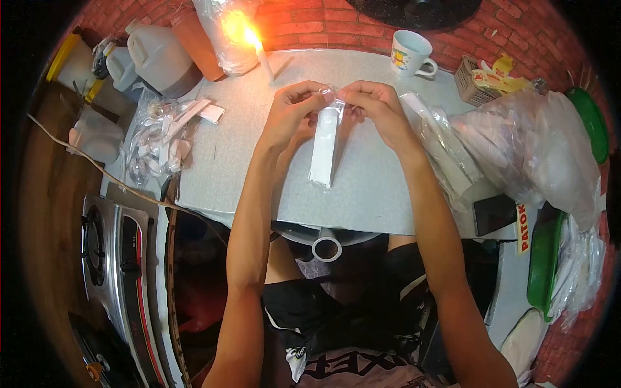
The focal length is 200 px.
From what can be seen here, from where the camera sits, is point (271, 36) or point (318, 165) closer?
point (318, 165)

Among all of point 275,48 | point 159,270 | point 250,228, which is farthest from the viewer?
point 275,48

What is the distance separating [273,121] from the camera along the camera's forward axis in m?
0.272

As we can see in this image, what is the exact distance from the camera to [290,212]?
35.0 centimetres

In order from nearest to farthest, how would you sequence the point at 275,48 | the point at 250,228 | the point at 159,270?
the point at 250,228 → the point at 159,270 → the point at 275,48

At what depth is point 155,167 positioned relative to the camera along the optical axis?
0.337 meters

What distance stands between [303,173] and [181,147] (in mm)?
291

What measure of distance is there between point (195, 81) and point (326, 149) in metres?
0.424

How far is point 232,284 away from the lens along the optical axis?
0.292 m

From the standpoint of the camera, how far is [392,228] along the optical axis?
1.098ft

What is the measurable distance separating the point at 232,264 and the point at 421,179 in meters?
0.334

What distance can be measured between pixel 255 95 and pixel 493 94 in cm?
55.9

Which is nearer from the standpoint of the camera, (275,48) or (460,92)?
(460,92)

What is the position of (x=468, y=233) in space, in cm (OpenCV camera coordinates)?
(31.0, 7.1, 32.3)

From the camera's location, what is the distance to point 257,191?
0.299 m

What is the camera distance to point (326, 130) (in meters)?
0.295

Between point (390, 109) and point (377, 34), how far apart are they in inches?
10.88

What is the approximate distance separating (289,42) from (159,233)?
1.853 feet

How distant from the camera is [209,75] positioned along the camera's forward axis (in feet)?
1.220

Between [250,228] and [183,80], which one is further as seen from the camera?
[183,80]

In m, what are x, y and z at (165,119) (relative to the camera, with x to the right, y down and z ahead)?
(-0.370, -0.191, 0.344)

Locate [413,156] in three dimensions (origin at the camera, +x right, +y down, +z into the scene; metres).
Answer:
(0.143, -0.064, 0.273)

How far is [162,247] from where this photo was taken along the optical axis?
339 millimetres
